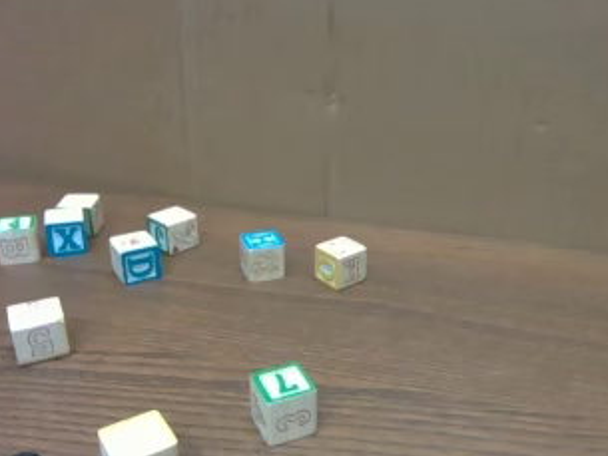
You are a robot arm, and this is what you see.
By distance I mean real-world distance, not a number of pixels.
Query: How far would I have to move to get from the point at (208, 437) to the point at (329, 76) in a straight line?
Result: Approximately 353 mm
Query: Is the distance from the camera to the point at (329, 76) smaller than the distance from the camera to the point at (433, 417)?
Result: No
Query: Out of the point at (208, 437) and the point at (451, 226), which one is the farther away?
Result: The point at (451, 226)
